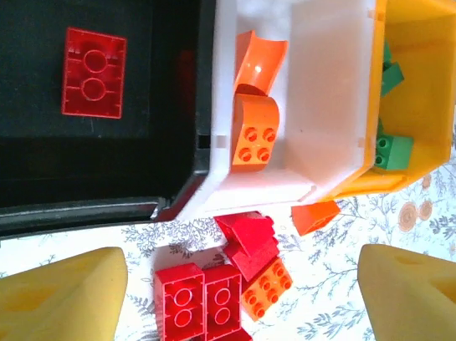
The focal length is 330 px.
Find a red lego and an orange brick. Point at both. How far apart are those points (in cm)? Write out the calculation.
Red lego: at (94, 56), depth ≈ 18.5 cm
Orange brick: at (263, 292), depth ≈ 27.1 cm
Difference in the image plane ≈ 20.3 cm
Depth difference = 27.1 - 18.5 = 8.6 cm
Total distance = √(difference in the image plane² + depth difference²) = √(20.3² + 8.6²) = 22.0 cm
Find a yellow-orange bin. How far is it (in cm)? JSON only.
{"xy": [420, 21], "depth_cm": 29.3}
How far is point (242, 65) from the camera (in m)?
0.23
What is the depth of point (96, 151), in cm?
21.0
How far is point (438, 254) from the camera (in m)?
0.46
